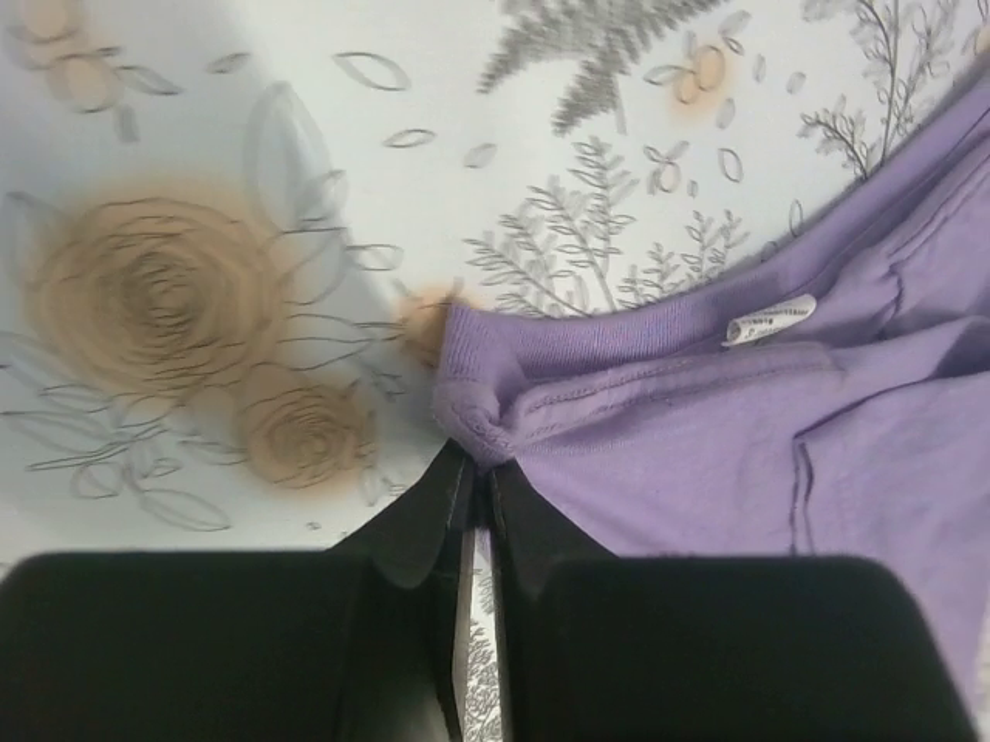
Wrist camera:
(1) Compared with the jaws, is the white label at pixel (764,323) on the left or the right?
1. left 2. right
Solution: 2
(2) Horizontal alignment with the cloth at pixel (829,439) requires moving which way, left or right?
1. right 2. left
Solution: 1
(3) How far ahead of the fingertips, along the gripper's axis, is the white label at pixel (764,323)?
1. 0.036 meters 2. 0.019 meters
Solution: 1
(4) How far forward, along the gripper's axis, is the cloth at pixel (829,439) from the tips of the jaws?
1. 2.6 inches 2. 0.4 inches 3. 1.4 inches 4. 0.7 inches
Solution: 3
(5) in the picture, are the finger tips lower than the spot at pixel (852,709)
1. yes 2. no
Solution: 2
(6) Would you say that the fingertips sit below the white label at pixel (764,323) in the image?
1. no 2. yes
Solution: 2
